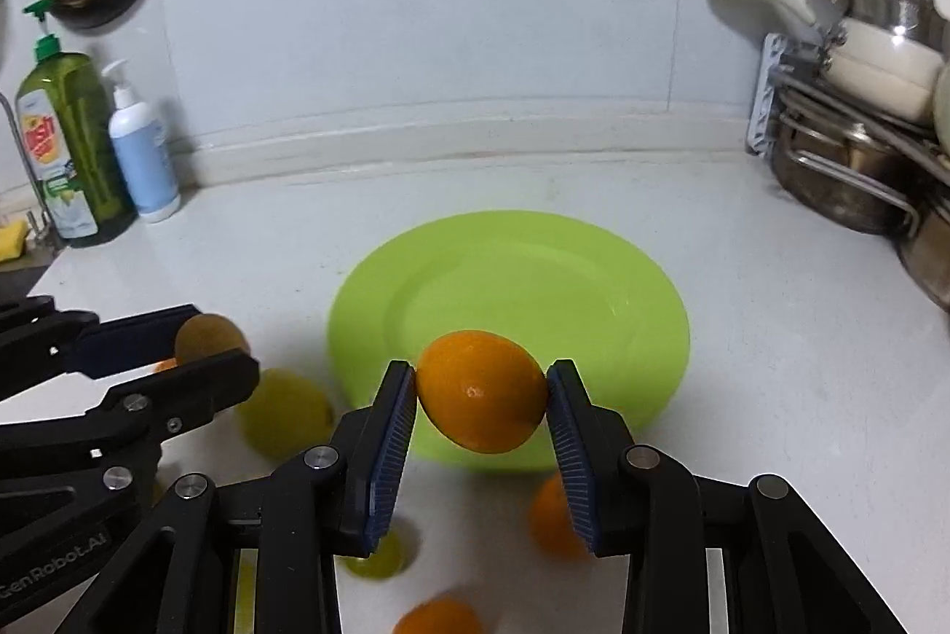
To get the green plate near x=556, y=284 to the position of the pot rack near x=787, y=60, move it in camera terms 32.3 cm right, 25.6 cm up and 11.2 cm forward.
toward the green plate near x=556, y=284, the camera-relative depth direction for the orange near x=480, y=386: farther
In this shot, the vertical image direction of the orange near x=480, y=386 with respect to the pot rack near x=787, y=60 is down.
